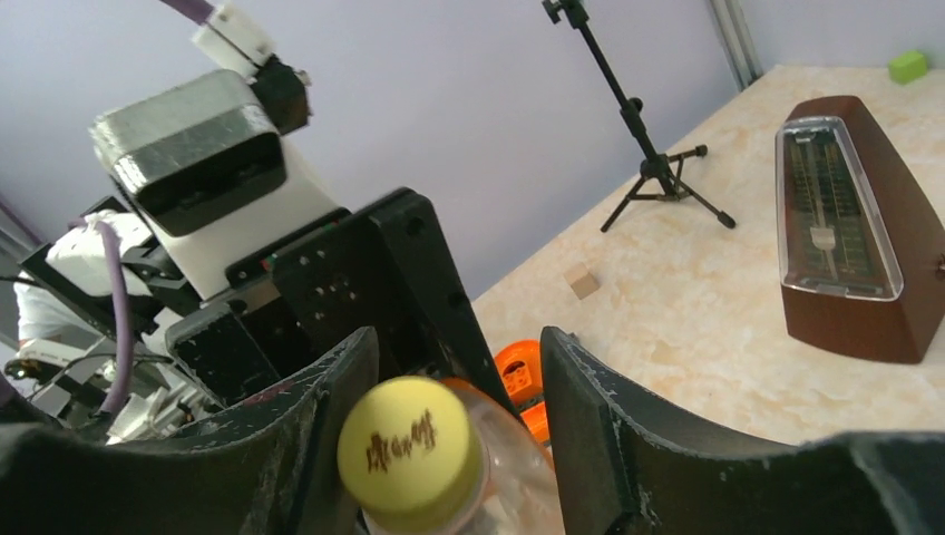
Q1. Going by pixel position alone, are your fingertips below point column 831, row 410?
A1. No.

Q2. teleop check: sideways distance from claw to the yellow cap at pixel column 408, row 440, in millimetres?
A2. Approximately 9 millimetres left.

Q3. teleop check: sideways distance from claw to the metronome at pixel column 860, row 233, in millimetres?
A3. Approximately 270 millimetres right.

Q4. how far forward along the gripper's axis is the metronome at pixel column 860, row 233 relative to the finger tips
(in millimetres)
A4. 149 millimetres from the fingertips.

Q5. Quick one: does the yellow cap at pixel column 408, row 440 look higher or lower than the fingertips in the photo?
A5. In the photo, the yellow cap at pixel column 408, row 440 appears lower than the fingertips.

